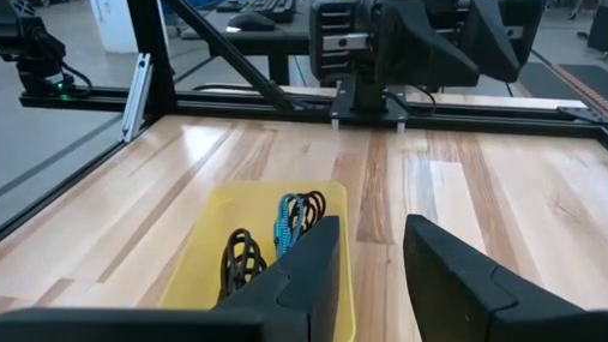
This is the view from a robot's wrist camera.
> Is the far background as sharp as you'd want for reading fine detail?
No, the background looks soft and lacks fine detail.
> At what distance from the camera does the tray located at (206,271) appear? Give it in millimeters. Just the number.
330
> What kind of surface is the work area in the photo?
A light wooden tabletop
> What distance is the spot at (558,71) from the camera at? Give it in millimeters. Just the number.
3503
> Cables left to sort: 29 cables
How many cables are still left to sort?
There are 29 cables left to sort.
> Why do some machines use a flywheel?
A flywheel stores rotational energy and helps keep the machine's speed steady.
> The spot at (601,304) closer than 140 mm to the lens? Write 1 for yes and 0 for no.
0
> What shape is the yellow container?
Rectangular with rounded corners
